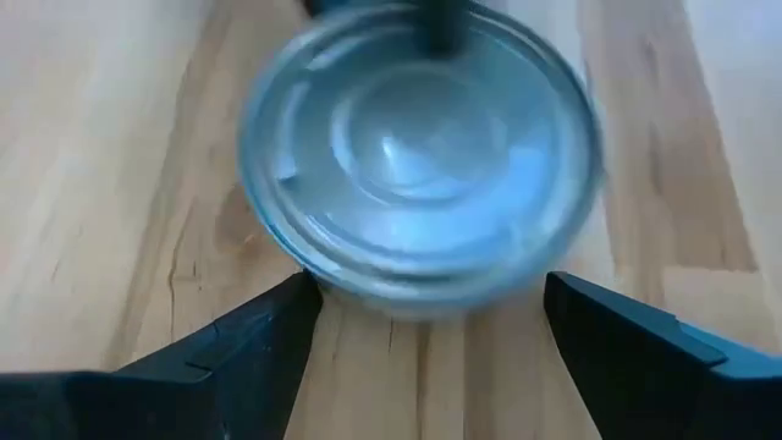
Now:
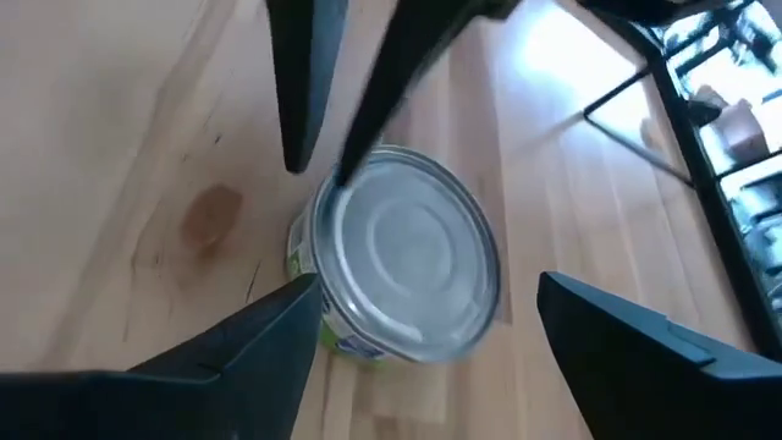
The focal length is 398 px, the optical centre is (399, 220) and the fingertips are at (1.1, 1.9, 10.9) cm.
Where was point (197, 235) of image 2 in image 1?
[232, 239]
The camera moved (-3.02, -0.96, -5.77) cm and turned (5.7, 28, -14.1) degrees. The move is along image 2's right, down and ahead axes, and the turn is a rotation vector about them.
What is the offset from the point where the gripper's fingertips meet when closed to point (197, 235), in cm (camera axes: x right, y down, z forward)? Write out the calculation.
Same point in image 1: (232, 239)
Lens distortion: small
Corrected for the turn = (232, 239) rotated by (-5.7, -28, 14.1) degrees = (-94, 205)
Shift in x = -94 - 197 = -291 px
Pixels from centre = -94 - 399 = -493 px
Depth = (focal length × move right - pixels from centre × move ahead) / shift = (398 × (-3.02) - (-493) × (-5.77)) / (-291) = (-1201.96 - 2844.61) / (-291) = -4046.57 / (-291) = 13.9 cm
Right of the camera = (x - centre x) × depth / focal length = (197 - 399) × 13.9 / 398 = -7.1 cm
Down from the camera = (y - centre y) × depth / focal length = (235 - 220) × 13.9 / 398 = 0.5 cm
From the fingertips = (right, down, depth) - fingertips = (-7.1, 0.5, 13.9) - (1.1, 1.9, 10.9) = (-8.2, -1.4, 3.0) cm
Between the fingers? no
